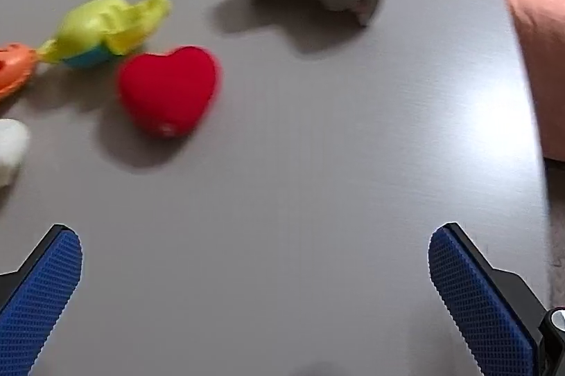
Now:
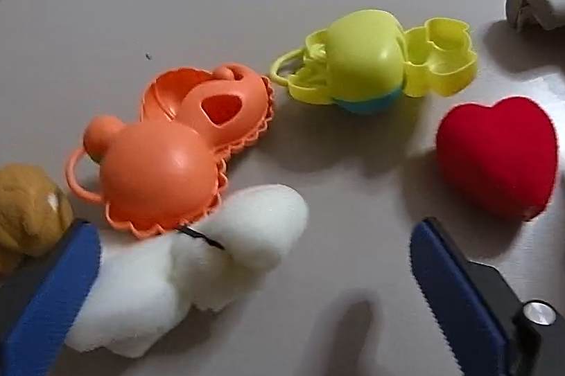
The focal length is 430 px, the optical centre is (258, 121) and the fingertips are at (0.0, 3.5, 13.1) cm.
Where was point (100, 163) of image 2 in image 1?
out of view
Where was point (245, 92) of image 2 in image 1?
[15, 59]
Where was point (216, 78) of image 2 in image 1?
out of view
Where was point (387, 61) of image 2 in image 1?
[88, 29]
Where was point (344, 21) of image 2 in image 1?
[83, 5]
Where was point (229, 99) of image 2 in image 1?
out of view
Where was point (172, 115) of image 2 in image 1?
out of view
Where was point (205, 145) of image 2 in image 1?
out of view
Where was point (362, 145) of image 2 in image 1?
[85, 91]
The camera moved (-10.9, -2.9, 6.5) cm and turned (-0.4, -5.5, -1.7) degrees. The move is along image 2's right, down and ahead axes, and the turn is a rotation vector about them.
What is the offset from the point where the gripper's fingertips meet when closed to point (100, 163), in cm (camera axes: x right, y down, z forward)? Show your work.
Same point in image 1: out of view, so can't triangulate
Depth by eye ≈ 13.9 cm
Right of the camera ≈ -5.4 cm
Down from the camera ≈ 1.4 cm
From the fingertips = (right, down, depth) - fingertips = (-5.4, 1.4, 13.9) - (0.0, 3.5, 13.1) = (-5.4, -2.1, 0.8) cm
Between the fingers? no
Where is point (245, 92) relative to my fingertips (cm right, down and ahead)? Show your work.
Same point in image 1: (15, 59)
Lens distortion: too large to triangulate
Depth by eye ≈ 15.2 cm
Right of the camera = (x - centre x) × depth / focal length = (245 - 258) × 15.2 / 430 = -0.5 cm
Down from the camera = (y - centre y) × depth / focal length = (92 - 121) × 15.2 / 430 = -1.0 cm
From the fingertips = (right, down, depth) - fingertips = (-0.5, -1.0, 15.2) - (0.0, 3.5, 13.1) = (-0.5, -4.5, 2.1) cm
Between the fingers? no
